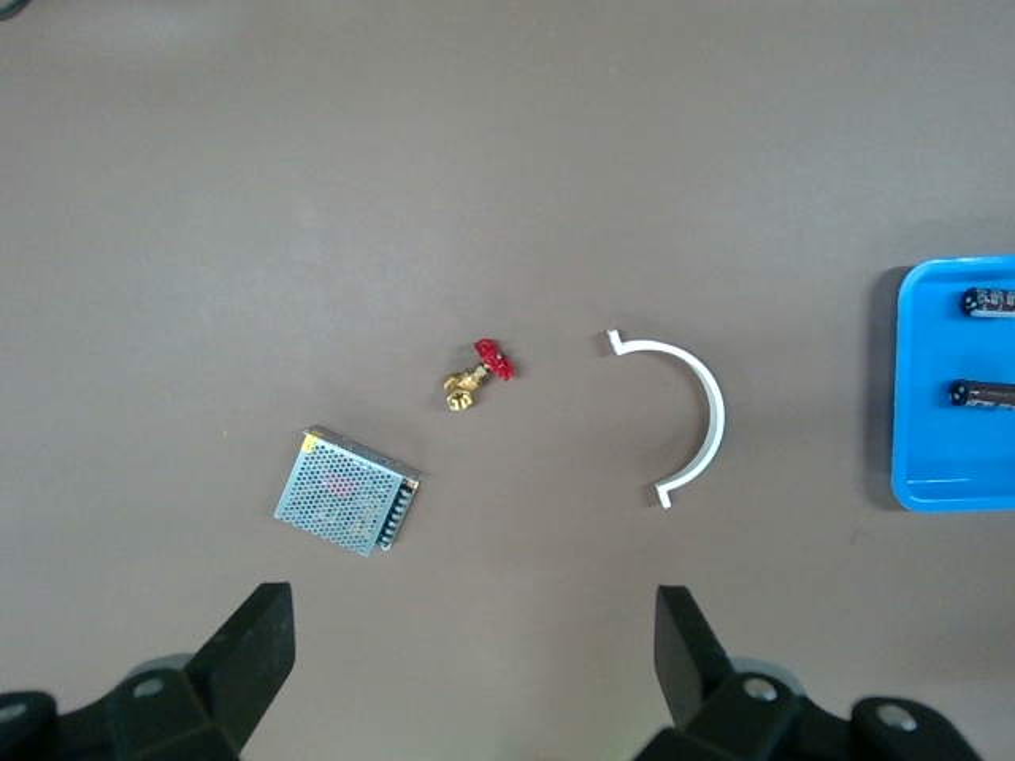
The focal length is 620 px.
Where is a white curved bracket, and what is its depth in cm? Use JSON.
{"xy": [622, 347], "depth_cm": 63.3}
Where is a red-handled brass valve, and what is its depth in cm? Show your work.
Position in the image: (460, 384)
Edge pixels: (446, 392), (503, 354)
Size in pixels = √((503 - 446)² + (392 - 354)²) = 69 px
Real size ≈ 7.2 cm
Depth = focal length × real size / size in pixels = 620 × 7.2 / 69 = 64.7 cm
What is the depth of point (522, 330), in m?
0.656
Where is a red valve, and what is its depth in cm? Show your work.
Position in the image: (498, 363)
Edge pixels: (478, 341), (511, 377)
Size in pixels = √((511 - 478)² + (377 - 341)²) = 49 px
Real size ≈ 5.0 cm
Depth = focal length × real size / size in pixels = 620 × 5.0 / 49 = 63.3 cm
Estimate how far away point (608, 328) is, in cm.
65.5
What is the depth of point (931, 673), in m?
0.700
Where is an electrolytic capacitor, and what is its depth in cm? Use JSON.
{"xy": [963, 392], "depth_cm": 63.4}
